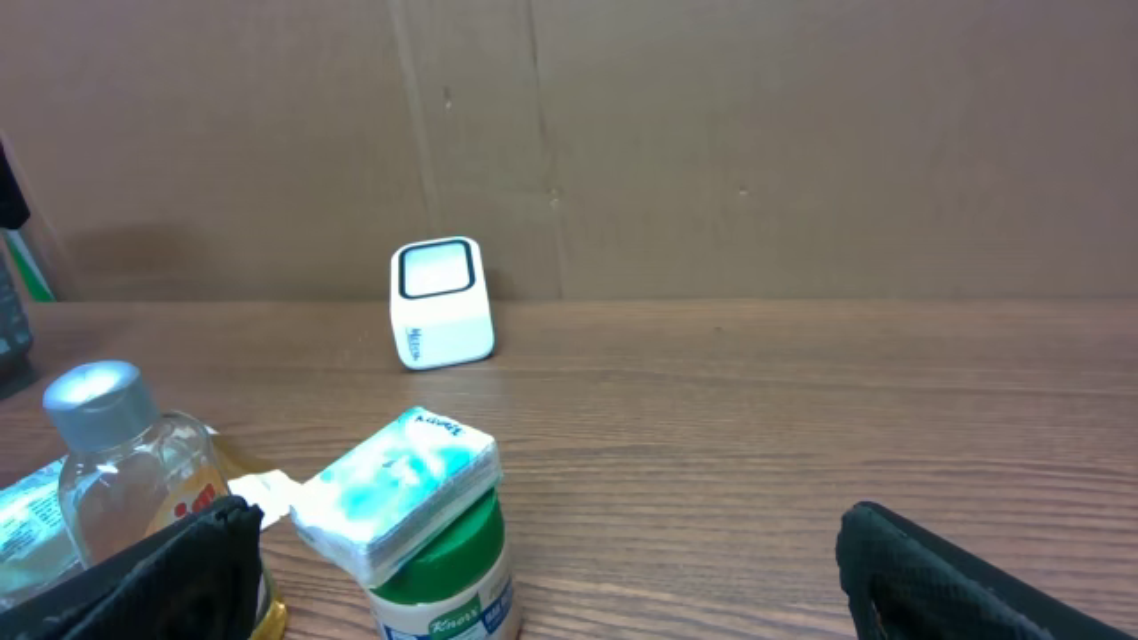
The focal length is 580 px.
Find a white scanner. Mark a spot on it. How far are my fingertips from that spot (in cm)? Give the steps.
Where the fingertips would meet: at (562, 529), depth ≈ 9.5 cm
White scanner: at (440, 303), depth ≈ 52.5 cm
Ahead = object depth - fingertip depth = 52.5 - 9.5 = 43.0 cm
Right of the fingertips ≈ -11.2 cm
Down from the fingertips ≈ -4.8 cm
Straight-line distance = sqrt(ahead^2 + right^2 + down^2) = sqrt(43.0^2 + (-11.2)^2 + (-4.8)^2) = 44.7 cm
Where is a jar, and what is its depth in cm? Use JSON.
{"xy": [454, 569], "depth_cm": 23.1}
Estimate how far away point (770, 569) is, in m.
0.300
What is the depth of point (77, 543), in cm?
22.7
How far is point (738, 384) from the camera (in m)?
0.463
